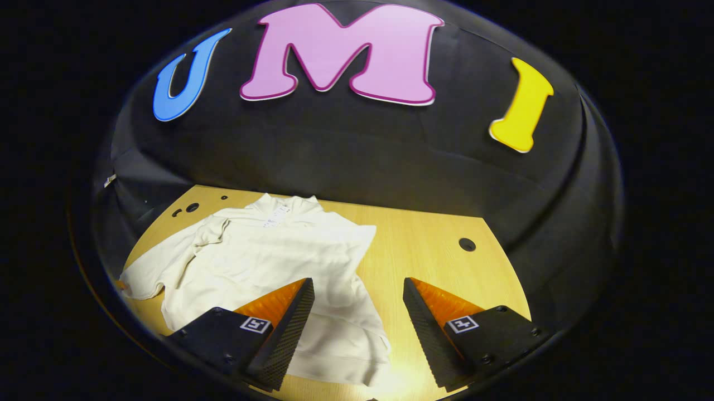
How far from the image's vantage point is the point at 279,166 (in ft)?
1.378

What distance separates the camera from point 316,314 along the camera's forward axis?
0.750ft

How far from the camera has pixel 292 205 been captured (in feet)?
1.558

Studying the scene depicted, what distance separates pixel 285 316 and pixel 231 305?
25.1cm

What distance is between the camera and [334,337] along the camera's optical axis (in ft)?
0.648

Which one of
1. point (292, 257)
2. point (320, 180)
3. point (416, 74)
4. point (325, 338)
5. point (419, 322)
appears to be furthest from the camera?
point (320, 180)

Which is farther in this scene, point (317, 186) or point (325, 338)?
point (317, 186)

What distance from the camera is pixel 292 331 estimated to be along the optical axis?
7.4 cm

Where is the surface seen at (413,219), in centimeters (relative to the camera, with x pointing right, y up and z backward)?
(15.9, -4.5, -49.2)

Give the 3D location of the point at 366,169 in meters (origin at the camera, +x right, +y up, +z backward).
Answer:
(0.020, 0.096, -0.409)

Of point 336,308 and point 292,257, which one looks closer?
point 336,308

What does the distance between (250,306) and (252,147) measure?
41.4 cm

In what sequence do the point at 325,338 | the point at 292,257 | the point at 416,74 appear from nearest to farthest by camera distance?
the point at 325,338, the point at 416,74, the point at 292,257

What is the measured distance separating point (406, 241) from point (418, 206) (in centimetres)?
14.5

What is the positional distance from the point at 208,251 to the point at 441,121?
59.6 centimetres

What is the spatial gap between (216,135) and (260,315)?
0.494m

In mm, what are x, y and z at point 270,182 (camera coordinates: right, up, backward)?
(-253, 73, -471)

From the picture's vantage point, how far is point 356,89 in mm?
253

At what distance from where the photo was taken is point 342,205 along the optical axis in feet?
1.689

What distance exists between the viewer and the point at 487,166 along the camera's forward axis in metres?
0.364

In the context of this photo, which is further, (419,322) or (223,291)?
(223,291)

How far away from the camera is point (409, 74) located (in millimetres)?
223

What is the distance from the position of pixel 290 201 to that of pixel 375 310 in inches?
15.30
